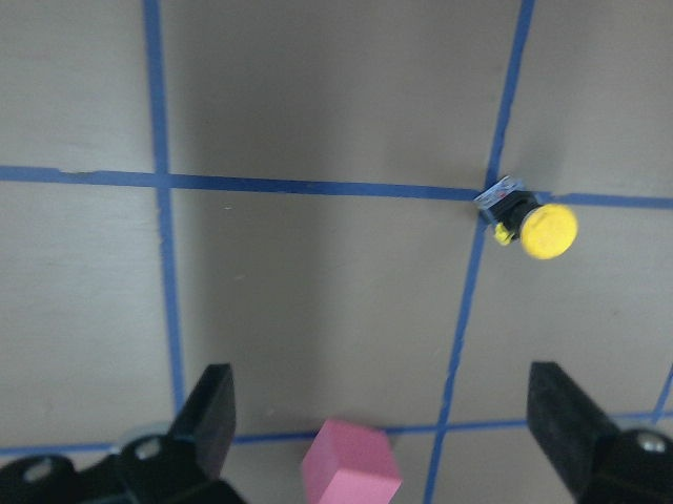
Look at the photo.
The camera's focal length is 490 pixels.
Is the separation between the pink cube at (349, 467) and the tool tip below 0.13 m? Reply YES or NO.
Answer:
NO
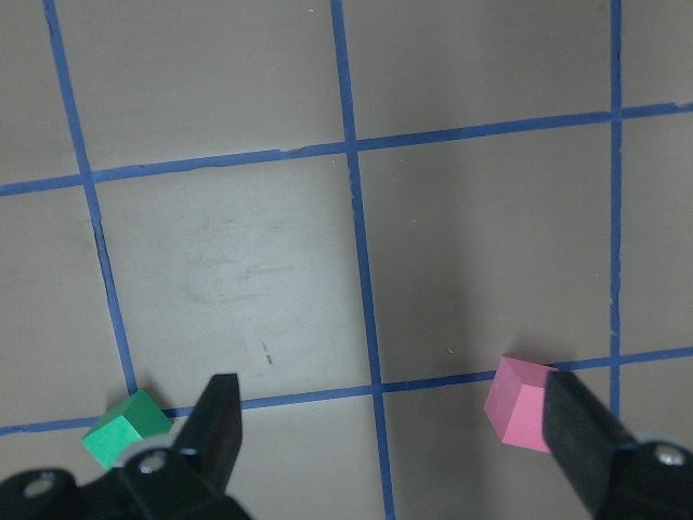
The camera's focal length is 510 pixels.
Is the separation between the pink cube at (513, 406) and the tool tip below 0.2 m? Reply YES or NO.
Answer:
NO
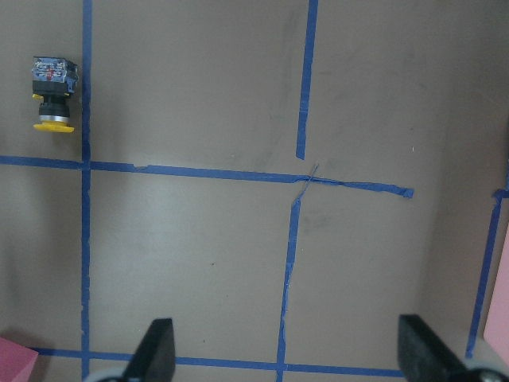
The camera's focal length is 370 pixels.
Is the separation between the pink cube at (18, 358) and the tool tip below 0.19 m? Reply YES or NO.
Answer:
NO
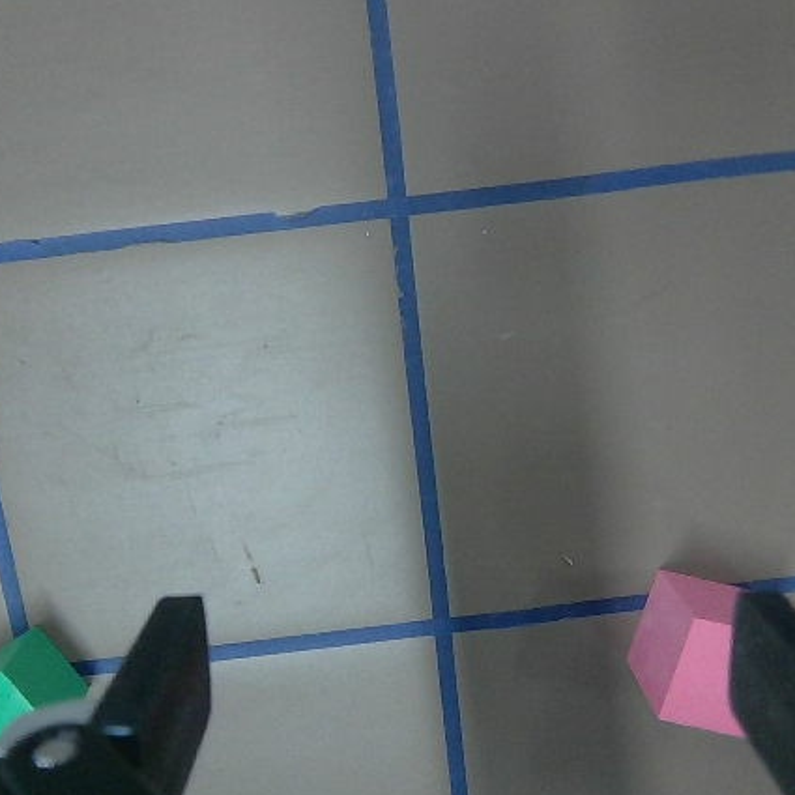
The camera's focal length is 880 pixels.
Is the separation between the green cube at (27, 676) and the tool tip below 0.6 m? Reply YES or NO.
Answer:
YES
